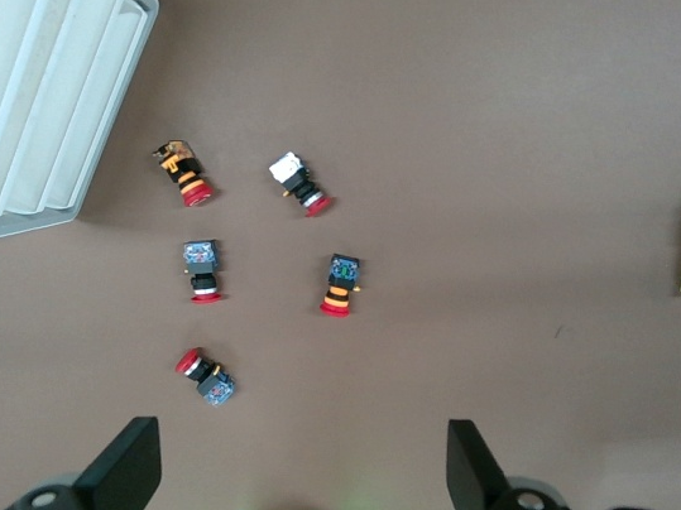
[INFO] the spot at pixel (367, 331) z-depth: 65.4 centimetres.
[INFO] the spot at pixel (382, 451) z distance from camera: 68.8 centimetres.
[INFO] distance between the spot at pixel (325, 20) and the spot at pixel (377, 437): 54.8 centimetres.
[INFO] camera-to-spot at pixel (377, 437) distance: 68.4 centimetres.
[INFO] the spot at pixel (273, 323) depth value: 64.9 centimetres.
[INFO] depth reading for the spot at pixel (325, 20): 58.1 centimetres.
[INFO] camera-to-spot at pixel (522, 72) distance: 59.7 centimetres.
